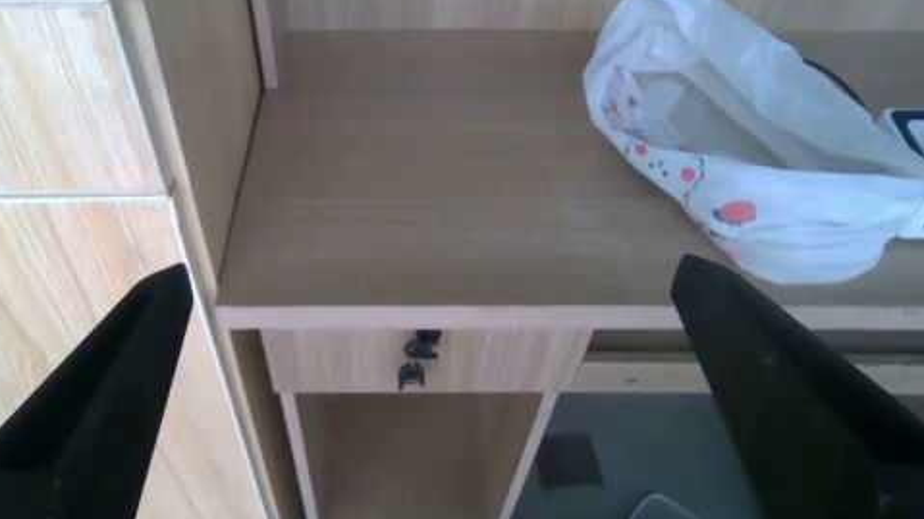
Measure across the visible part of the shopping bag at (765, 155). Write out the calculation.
Real size ≈ 32.1 cm
Edge pixels: (606, 22), (883, 254)
Apparent size = √((883 − 606)² + (254 − 22)²) = 361 px
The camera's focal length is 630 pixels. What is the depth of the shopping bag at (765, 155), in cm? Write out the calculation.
Depth = focal length × real size / apparent size = 630 × 32.1 / 361 = 56.0 cm
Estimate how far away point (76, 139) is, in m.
0.38
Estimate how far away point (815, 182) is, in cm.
46.3
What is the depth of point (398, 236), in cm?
54.2
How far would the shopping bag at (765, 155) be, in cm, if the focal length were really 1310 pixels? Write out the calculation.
Depth = focal length × real size / apparent size = 1310 × 32.1 / 361 = 116.5 cm
